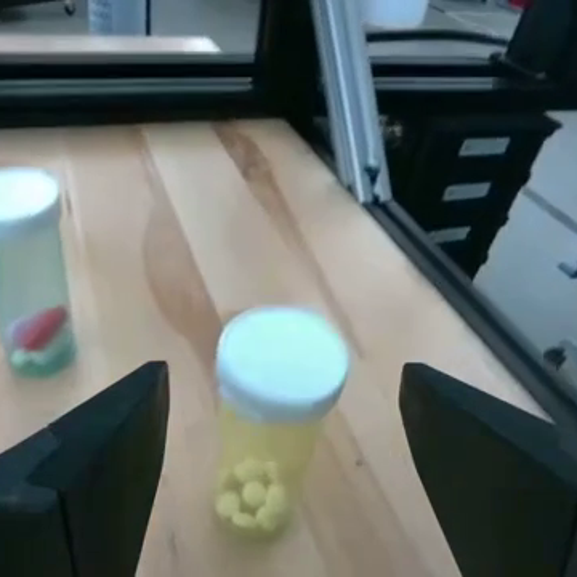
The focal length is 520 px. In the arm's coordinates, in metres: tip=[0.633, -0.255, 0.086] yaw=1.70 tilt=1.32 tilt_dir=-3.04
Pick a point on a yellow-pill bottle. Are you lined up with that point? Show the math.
Yellow-pill bottle: at (276, 420)
Where the gripper would land, going straight down: (288, 383)
Error right in the image ≈ -0.003 m
Error up in the image ≈ -0.012 m
Image right, in the arm's axes = (cos(yaw), sin(yaw)) = (cos(1.70), sin(1.70)) = (-0.129, 0.992)
Image up, in the arm's axes = (-sin(yaw), cos(yaw)) = (-0.992, -0.129)
Move = error right × image right + error up × image up = -0.003 × (-0.129, 0.992) + (-0.012) × (-0.992, -0.129) = (0.012, -0.001) m
Target = tip + move = (0.633, -0.255) + (0.012, -0.001) = (0.645, -0.256) m
Length of the move = √(0.012² + (-0.001)²) = 0.012 m
Lined up (within 0.02 m)? 0.012 < 0.02, so yes
